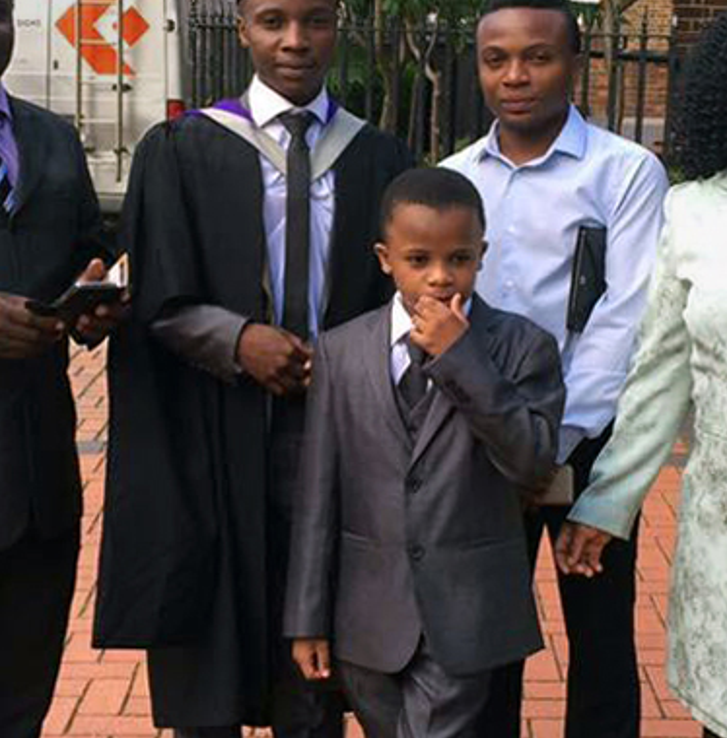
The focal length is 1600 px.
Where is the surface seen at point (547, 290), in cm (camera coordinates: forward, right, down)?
(330, 38, -16)

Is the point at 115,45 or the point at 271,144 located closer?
the point at 271,144

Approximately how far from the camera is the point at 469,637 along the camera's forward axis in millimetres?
2900

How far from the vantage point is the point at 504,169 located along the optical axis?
11.0 feet

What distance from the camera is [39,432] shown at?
321cm

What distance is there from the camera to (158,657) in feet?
11.0

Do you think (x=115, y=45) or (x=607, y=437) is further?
(x=115, y=45)

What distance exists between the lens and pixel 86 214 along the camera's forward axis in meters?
3.32

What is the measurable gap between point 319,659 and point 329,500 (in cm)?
31

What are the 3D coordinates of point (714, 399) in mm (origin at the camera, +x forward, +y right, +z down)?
(3053, 670, 58)

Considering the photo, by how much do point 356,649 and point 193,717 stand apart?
513 mm

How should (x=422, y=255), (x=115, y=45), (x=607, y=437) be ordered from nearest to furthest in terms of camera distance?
1. (x=422, y=255)
2. (x=607, y=437)
3. (x=115, y=45)

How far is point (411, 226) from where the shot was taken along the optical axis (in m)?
2.81

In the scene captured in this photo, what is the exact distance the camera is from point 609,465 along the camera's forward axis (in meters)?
3.19

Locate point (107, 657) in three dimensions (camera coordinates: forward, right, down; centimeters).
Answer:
(496, -80, 90)

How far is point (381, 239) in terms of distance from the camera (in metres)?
3.20

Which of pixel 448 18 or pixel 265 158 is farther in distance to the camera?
pixel 448 18

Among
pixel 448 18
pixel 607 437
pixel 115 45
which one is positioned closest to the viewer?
pixel 607 437

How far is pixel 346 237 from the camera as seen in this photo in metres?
3.23

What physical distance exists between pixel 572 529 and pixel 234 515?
27.1 inches

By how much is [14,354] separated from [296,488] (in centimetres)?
60

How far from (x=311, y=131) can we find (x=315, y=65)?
0.13 m

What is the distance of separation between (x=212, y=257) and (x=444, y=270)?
58 cm
